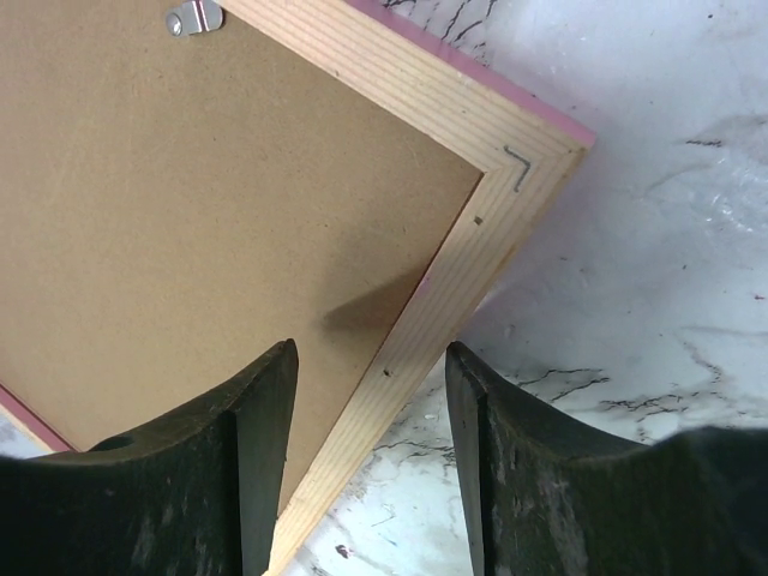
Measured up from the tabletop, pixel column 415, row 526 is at 0 inches.
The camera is 5 inches above the tabletop.
